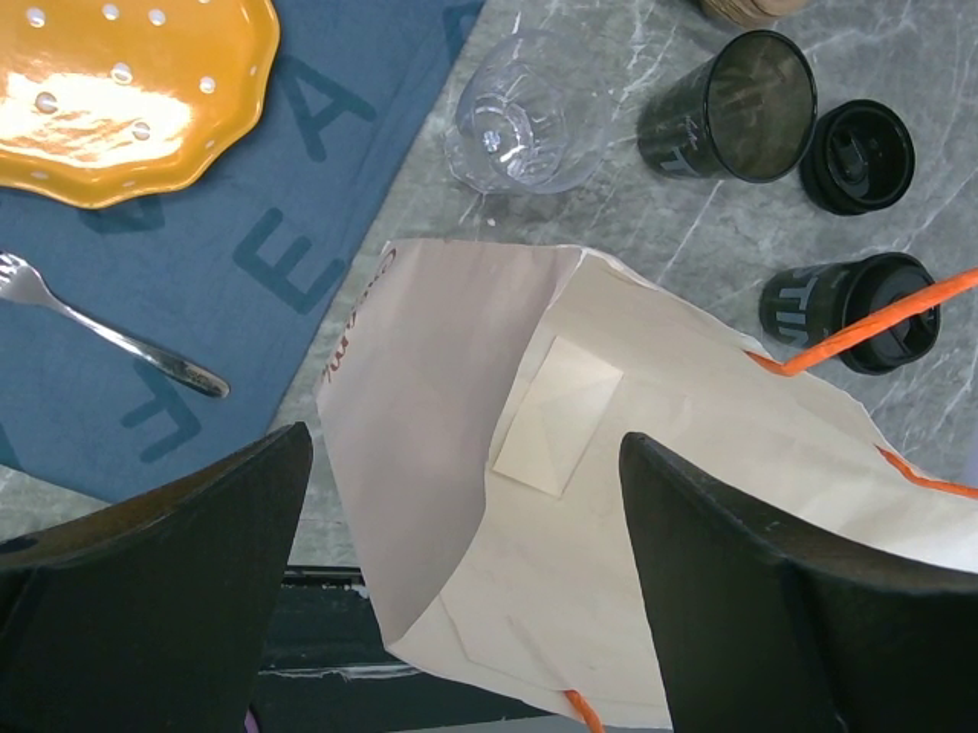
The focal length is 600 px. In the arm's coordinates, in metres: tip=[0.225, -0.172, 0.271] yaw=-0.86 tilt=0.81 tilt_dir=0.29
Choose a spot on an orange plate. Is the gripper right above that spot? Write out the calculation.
Orange plate: pixel (127, 92)
Where the gripper would land: (323, 339)
Gap right in the image ≈ -0.100 m
Gap up in the image ≈ 0.138 m
Image right, in the arm's axes = (cos(yaw), sin(yaw)) = (cos(-0.86), sin(-0.86)) = (0.652, -0.758)
Image up, in the arm's axes = (-sin(yaw), cos(yaw)) = (0.758, 0.652)
Move = gap right × image right + gap up × image up = -0.100 × (0.652, -0.758) + 0.138 × (0.758, 0.652) = (0.039, 0.166) m
Target = tip + move = (0.225, -0.172) + (0.039, 0.166) = (0.264, -0.006) m
Distance to move = √(0.039² + 0.166²) = 0.171 m
Lined up (within 0.02 m)? 0.171 ≥ 0.02, so no
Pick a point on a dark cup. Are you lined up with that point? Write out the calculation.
Dark cup: pixel (738, 118)
Where the gripper would land: (323, 339)
Gap right in the image ≈ 0.287 m
Gap up in the image ≈ 0.155 m
Image right, in the arm's axes = (cos(yaw), sin(yaw)) = (cos(-0.86), sin(-0.86)) = (0.652, -0.758)
Image up, in the arm's axes = (-sin(yaw), cos(yaw)) = (0.758, 0.652)
Move = gap right × image right + gap up × image up = 0.287 × (0.652, -0.758) + 0.155 × (0.758, 0.652) = (0.305, -0.116) m
Target = tip + move = (0.225, -0.172) + (0.305, -0.116) = (0.530, -0.288) m
Distance to move = √(0.305² + (-0.116)²) = 0.326 m
Lined up (within 0.02 m)? 0.326 ≥ 0.02, so no
